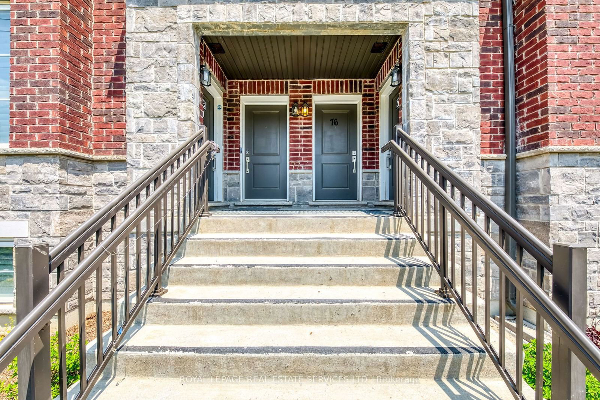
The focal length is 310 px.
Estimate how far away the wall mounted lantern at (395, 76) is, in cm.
393.2
